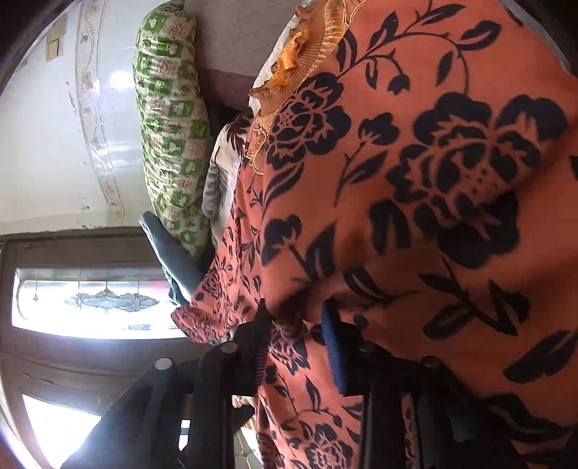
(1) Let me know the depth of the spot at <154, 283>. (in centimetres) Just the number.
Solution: 94.2
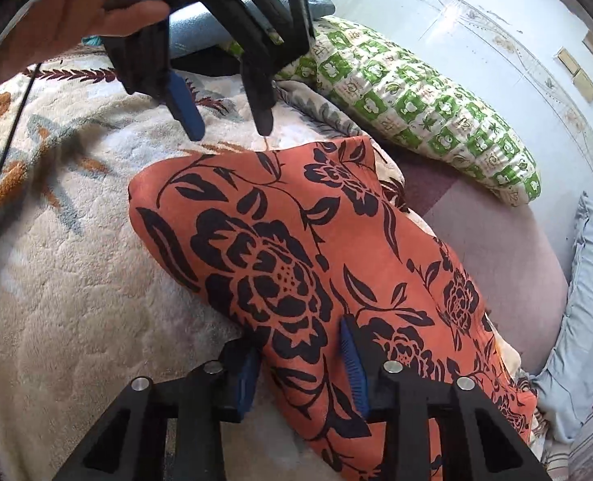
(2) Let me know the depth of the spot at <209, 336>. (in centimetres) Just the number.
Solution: 11.0
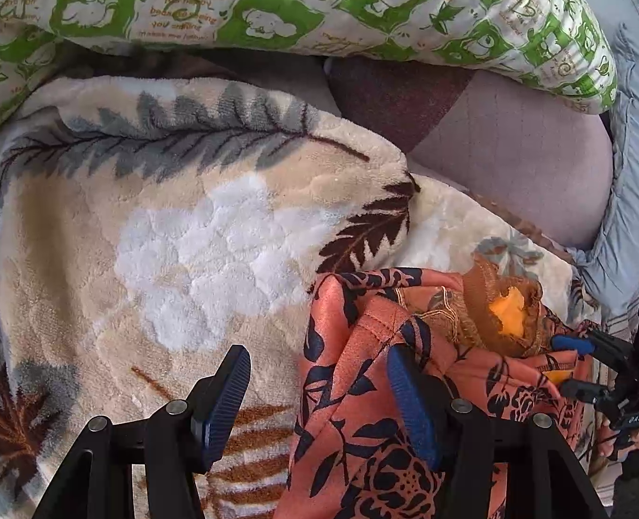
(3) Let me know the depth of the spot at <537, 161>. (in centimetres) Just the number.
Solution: 28.0
